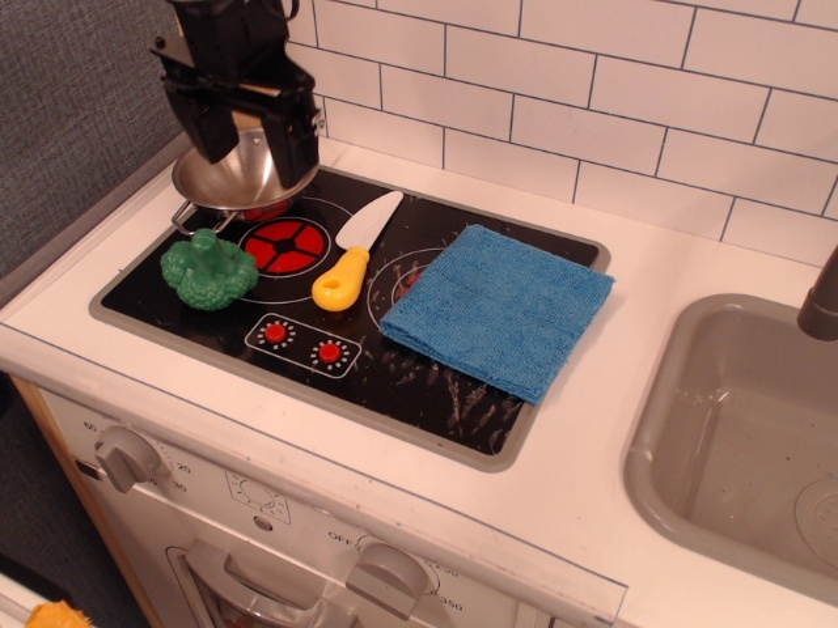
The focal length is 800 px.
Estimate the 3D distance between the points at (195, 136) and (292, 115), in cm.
7.6
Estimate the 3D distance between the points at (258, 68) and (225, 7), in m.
0.035
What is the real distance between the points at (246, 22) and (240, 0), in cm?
1.1
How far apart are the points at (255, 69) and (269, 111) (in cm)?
2.2
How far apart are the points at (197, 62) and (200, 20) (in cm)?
2.8
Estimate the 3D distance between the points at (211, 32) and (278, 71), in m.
0.036
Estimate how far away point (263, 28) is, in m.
0.397
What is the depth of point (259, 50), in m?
0.400
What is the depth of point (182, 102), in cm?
42.4
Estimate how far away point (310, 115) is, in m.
0.397
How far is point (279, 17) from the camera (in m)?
0.405
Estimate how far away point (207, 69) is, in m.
0.398
